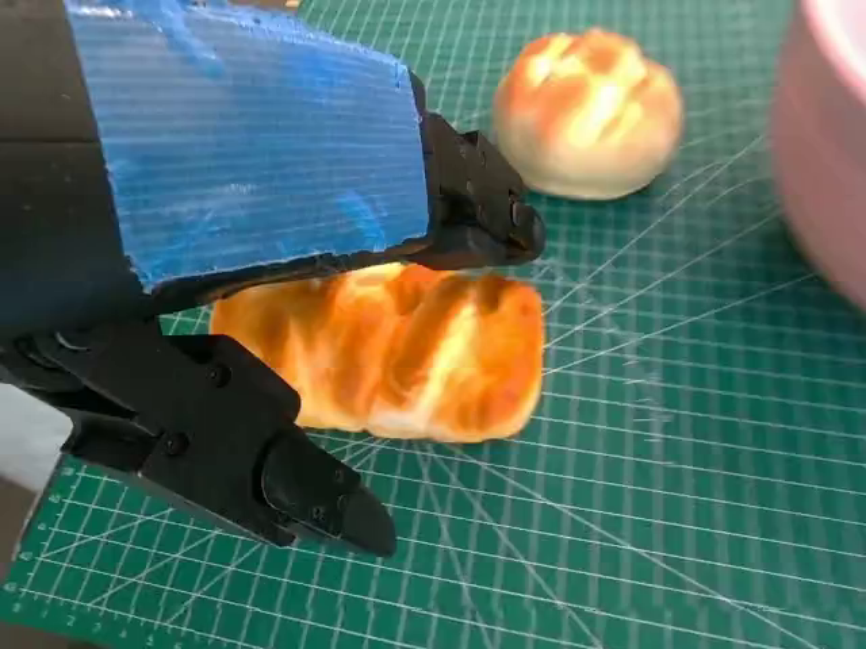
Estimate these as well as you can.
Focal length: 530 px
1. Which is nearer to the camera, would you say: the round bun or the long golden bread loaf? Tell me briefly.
Going with the long golden bread loaf.
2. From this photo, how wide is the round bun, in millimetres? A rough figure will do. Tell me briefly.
Approximately 76 millimetres.
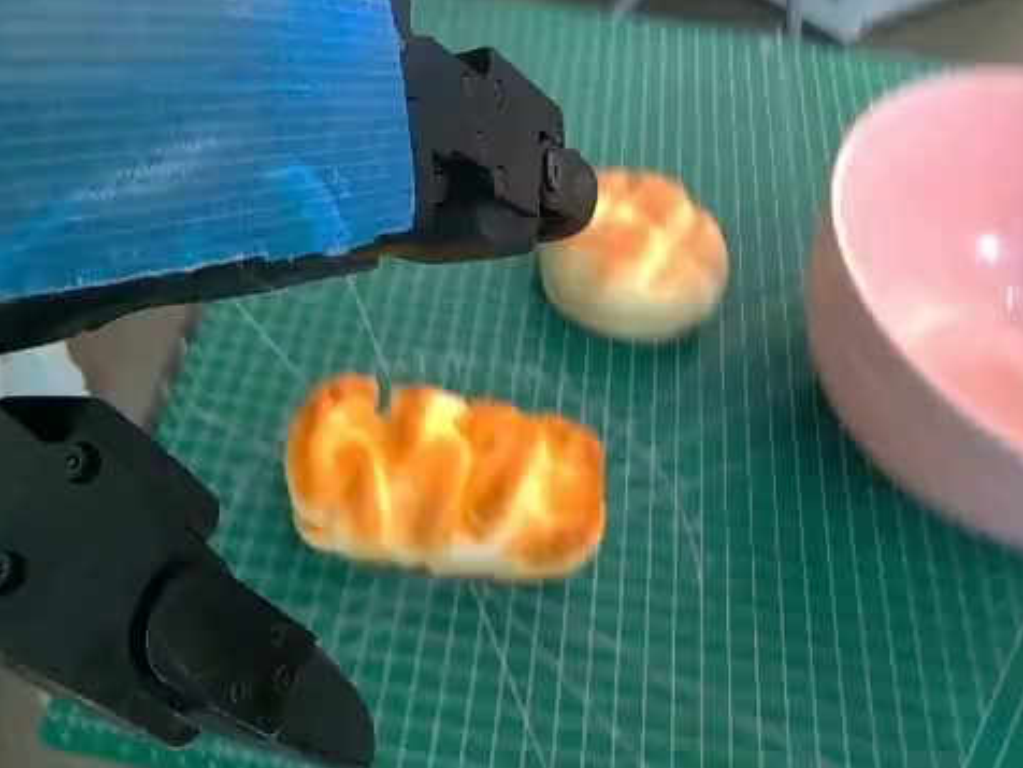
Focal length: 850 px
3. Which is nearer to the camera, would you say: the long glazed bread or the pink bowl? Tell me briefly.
Going with the long glazed bread.
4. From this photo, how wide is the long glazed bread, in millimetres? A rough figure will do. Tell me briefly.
Approximately 61 millimetres.
